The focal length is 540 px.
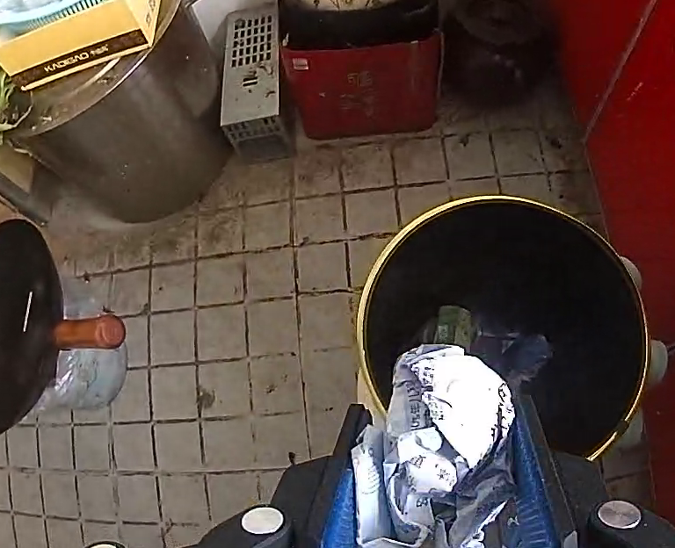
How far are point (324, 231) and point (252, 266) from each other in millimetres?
152

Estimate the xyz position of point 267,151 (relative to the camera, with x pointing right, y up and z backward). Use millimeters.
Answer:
(-143, 242, -1053)

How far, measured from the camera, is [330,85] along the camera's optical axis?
0.907m

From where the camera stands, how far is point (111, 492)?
0.923 meters

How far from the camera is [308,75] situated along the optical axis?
880mm

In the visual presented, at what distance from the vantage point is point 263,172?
1081 mm

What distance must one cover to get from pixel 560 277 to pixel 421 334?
178 mm

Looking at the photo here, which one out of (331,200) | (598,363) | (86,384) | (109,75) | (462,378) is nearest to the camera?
(462,378)

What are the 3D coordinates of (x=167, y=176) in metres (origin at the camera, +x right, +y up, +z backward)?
(-0.324, 0.182, -0.975)

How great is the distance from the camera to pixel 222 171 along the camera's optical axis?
1.091m

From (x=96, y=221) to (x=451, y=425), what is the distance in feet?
3.824

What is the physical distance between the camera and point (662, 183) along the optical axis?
1.933ft

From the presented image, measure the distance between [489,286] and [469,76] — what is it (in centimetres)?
53.8

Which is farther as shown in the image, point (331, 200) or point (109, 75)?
point (331, 200)

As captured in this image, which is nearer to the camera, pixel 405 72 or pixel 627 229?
pixel 627 229

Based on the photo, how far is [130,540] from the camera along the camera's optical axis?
888mm

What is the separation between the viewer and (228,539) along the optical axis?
0.075 m

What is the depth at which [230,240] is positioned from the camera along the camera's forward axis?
41.17 inches

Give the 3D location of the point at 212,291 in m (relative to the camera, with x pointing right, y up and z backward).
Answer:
(-0.241, -0.031, -1.017)

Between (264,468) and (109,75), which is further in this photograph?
(264,468)

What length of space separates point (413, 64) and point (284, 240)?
402 mm

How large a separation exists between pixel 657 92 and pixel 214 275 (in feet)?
2.683

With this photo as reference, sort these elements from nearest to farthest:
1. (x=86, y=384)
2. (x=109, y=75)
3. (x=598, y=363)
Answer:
(x=598, y=363)
(x=109, y=75)
(x=86, y=384)
